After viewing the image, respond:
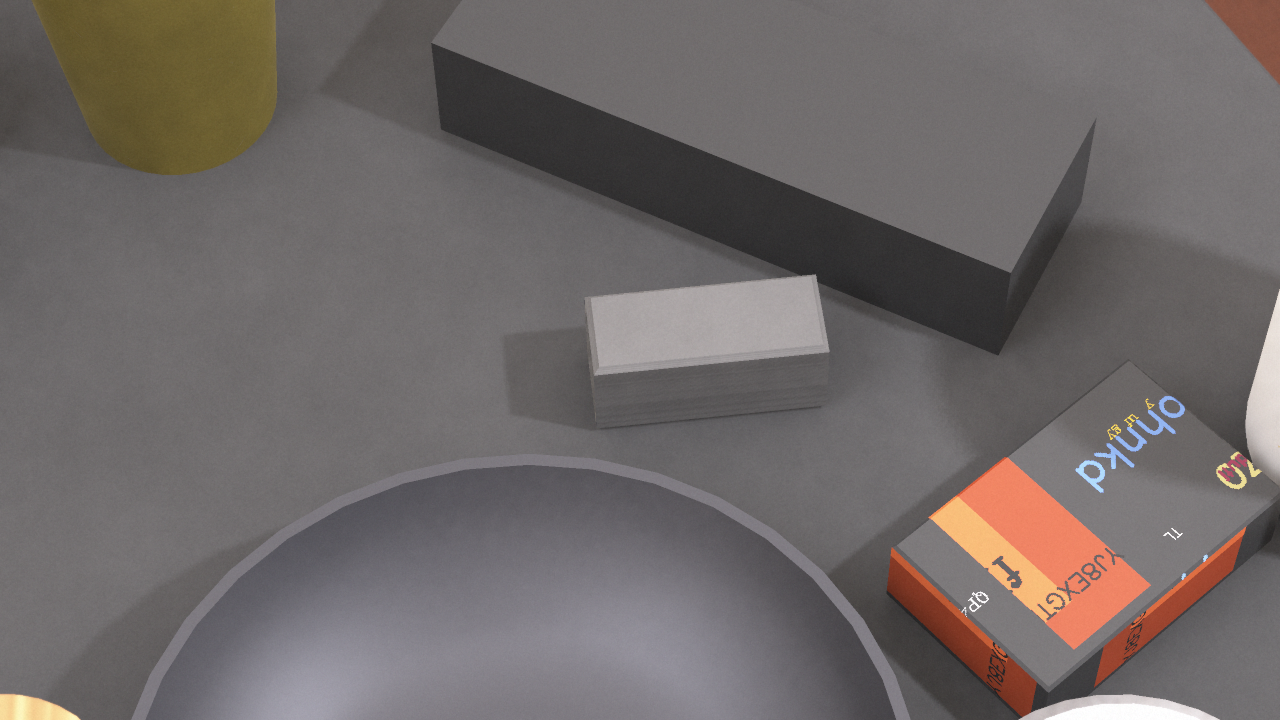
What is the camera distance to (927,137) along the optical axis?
72.7cm

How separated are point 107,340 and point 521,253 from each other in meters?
0.106

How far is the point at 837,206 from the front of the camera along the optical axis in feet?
2.350

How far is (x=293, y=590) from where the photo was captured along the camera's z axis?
670mm

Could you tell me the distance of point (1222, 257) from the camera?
0.748m

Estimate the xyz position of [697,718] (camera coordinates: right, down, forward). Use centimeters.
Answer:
(1.3, 8.2, 67.1)

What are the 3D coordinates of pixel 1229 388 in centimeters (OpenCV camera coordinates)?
(14.5, 0.7, 72.6)

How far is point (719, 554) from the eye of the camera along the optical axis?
67.2 centimetres

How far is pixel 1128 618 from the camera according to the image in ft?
2.178

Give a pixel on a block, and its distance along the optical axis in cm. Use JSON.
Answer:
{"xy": [783, 142], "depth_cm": 72.6}

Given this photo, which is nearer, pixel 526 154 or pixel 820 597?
pixel 820 597

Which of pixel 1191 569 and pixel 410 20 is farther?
pixel 410 20

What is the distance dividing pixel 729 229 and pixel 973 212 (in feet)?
0.219

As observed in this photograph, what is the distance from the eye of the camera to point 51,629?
693 mm

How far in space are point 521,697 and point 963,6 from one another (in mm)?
240

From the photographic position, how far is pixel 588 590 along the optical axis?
2.238 ft

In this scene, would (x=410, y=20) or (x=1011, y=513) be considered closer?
(x=1011, y=513)

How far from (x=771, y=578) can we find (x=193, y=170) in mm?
203
